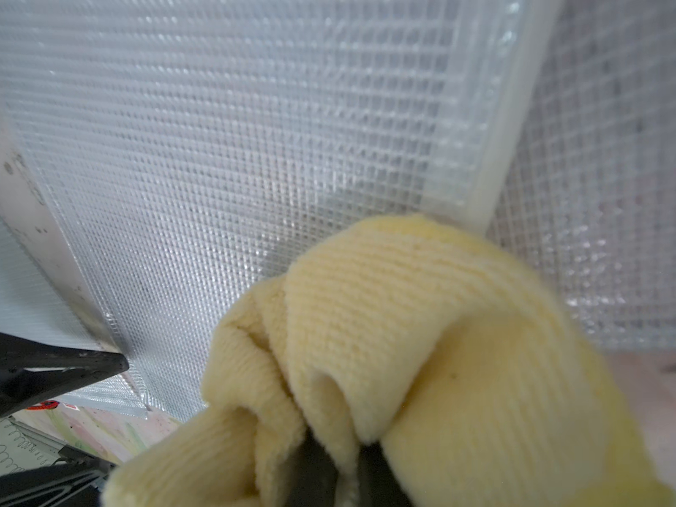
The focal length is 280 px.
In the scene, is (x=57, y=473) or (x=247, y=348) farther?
(x=57, y=473)

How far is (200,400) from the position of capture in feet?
0.562

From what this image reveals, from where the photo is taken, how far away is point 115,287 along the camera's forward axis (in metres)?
0.147

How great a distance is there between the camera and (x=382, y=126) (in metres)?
0.063

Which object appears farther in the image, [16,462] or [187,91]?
[16,462]

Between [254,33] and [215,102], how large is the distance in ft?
0.067

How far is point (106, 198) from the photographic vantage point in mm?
115

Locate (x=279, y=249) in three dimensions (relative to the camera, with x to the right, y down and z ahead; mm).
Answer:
(-19, -1, 93)

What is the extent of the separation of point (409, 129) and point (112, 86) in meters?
0.091

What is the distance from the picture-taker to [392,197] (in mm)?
70

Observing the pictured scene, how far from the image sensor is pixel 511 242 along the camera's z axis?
6.4cm

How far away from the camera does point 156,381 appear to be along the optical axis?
0.600 feet

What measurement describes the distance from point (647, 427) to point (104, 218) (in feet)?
0.648

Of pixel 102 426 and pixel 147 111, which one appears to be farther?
pixel 102 426

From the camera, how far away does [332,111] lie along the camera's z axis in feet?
0.216

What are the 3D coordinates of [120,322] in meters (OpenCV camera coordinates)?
(-0.123, 0.036, 0.163)

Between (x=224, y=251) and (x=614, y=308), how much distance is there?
112mm

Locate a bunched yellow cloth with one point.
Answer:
(401,334)
